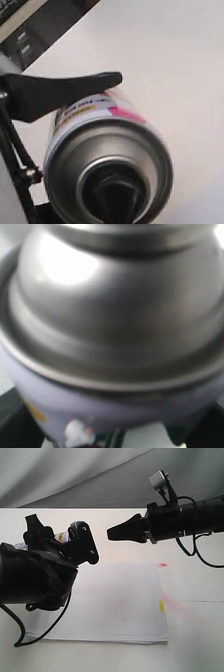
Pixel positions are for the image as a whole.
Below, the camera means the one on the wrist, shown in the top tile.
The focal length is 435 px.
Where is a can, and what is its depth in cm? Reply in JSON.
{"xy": [108, 171], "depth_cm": 17.0}
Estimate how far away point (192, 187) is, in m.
0.391
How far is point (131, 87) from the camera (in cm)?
57.5
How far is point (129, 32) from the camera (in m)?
0.685
